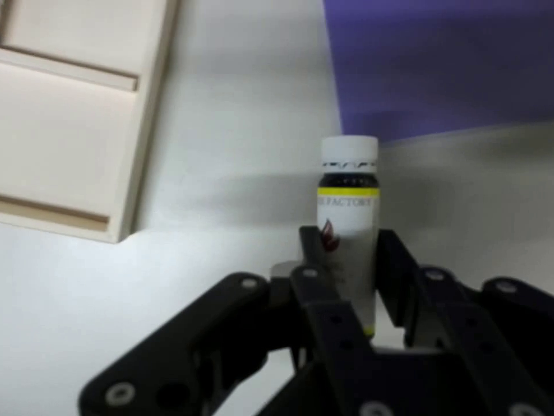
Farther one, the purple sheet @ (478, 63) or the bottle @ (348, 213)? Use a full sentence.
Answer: Of the purple sheet @ (478, 63) and the bottle @ (348, 213), the camera is farther from the purple sheet.
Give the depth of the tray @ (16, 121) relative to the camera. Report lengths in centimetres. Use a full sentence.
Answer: Seen from the camera, the tray @ (16, 121) lies at a depth of 25.1 cm.
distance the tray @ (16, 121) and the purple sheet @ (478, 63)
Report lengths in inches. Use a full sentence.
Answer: The distance of the tray @ (16, 121) from the purple sheet @ (478, 63) is about 11.2 in.
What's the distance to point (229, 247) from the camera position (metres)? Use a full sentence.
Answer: The distance between the lens and point (229, 247) is 0.268 m.
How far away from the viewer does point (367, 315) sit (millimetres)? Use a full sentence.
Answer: From the viewpoint of this photo, point (367, 315) is 166 mm away.
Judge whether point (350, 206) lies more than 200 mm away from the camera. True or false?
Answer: false
